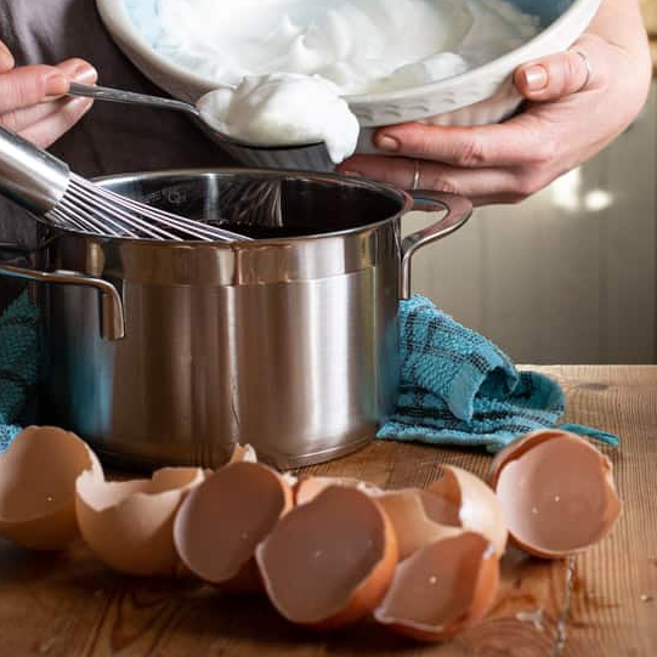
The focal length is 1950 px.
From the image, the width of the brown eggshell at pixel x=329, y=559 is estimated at 0.048 m.
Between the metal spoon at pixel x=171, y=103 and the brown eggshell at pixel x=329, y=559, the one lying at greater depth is the metal spoon.
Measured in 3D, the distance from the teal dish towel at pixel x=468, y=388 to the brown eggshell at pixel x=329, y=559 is 0.198 m.
